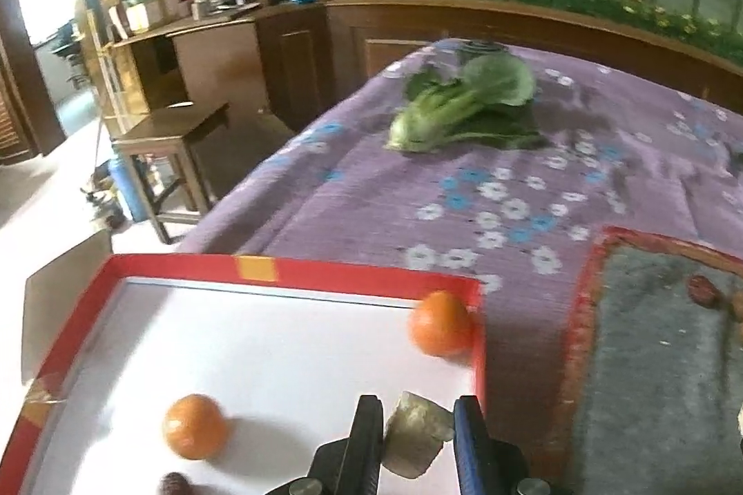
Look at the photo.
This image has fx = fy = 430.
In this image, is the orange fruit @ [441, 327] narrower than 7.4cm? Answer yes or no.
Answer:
Yes
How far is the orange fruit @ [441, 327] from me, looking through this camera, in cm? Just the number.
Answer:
21.4
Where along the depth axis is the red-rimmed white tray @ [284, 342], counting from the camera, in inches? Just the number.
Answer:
9.3
